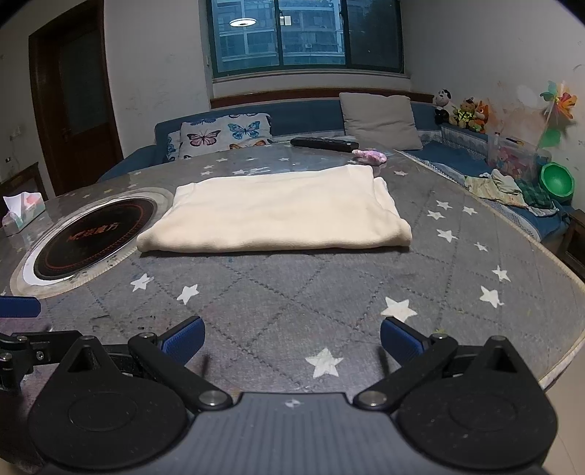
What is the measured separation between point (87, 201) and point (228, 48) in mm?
2436

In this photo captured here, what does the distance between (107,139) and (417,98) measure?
289.2 cm

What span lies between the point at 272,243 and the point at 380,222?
103 mm

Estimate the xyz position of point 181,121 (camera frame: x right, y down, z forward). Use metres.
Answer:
(-0.787, -0.926, 1.647)

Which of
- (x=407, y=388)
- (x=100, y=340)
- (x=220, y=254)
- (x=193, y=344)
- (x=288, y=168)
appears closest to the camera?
(x=407, y=388)

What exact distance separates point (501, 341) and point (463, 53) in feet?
8.326

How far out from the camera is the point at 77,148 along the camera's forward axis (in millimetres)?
1779

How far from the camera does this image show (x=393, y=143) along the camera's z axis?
5.719 feet

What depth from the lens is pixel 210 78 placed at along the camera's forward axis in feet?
6.113

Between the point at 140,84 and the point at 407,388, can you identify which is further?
the point at 140,84

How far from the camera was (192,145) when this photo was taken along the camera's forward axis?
4.834 feet

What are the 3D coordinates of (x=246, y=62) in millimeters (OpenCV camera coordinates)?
(-452, -1857, 2149)

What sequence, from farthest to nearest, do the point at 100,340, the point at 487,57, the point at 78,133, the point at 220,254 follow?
1. the point at 78,133
2. the point at 487,57
3. the point at 220,254
4. the point at 100,340

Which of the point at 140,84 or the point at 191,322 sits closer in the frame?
the point at 191,322

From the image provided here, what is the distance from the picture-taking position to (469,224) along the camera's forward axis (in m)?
0.275

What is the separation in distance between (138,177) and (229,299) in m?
0.510

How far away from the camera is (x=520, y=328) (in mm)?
148

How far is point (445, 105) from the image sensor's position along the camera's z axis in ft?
6.052

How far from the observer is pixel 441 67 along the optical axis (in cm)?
176.7

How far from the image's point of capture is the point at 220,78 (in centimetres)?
203.3

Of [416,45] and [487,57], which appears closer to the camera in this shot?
[487,57]

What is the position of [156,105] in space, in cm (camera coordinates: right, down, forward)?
(-104.1, -112.4, 166.6)

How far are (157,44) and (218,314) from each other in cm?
221.5
